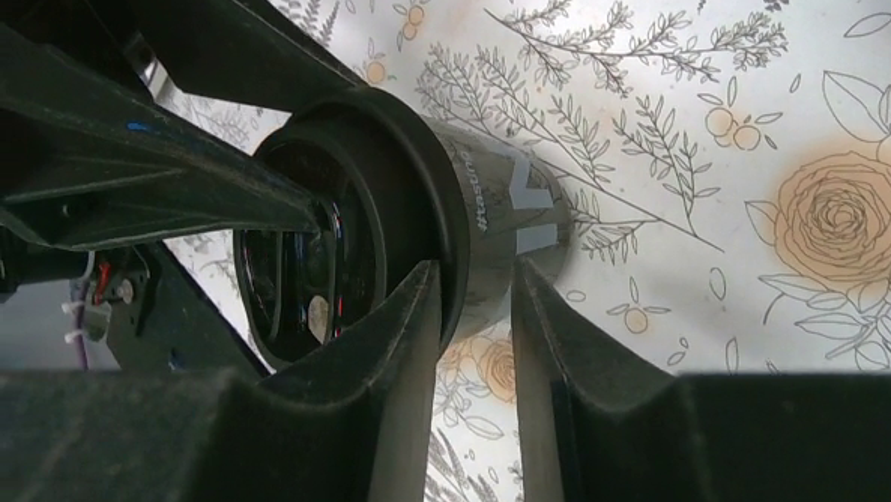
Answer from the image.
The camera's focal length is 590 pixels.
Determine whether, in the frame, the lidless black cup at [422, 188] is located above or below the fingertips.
Above
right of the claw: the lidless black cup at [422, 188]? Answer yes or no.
No
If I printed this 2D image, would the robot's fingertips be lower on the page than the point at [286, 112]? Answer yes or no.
Yes
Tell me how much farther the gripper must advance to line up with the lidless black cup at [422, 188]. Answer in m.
Approximately 0.017 metres
